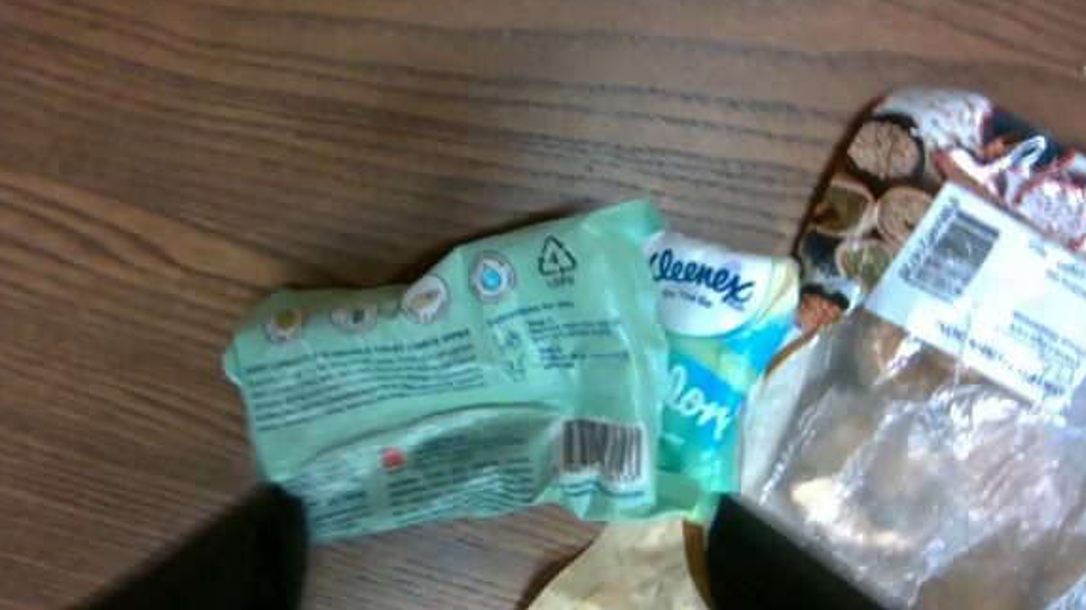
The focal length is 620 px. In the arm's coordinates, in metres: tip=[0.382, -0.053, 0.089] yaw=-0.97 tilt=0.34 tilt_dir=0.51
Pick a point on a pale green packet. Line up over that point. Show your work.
Pale green packet: pixel (453, 394)
Spot straight below the gripper: (490, 405)
Error right in the picture ≈ -0.009 m
Error up in the picture ≈ 0.003 m
Picture right, in the arm's axes = (cos(yaw), sin(yaw)) = (cos(-0.97), sin(-0.97)) = (0.565, -0.825)
Picture up, in the arm's axes = (-sin(yaw), cos(yaw)) = (0.825, 0.565)
Move = error right × picture right + error up × picture up = -0.009 × (0.565, -0.825) + 0.003 × (0.825, 0.565) = (-0.003, 0.009) m
New position = tip + move = (0.382, -0.053) + (-0.003, 0.009) = (0.379, -0.044) m
Distance to move = √((-0.003)² + 0.009²) = 0.009 m
Lined up before moving (within 0.02 m)? 0.009 < 0.02, so yes
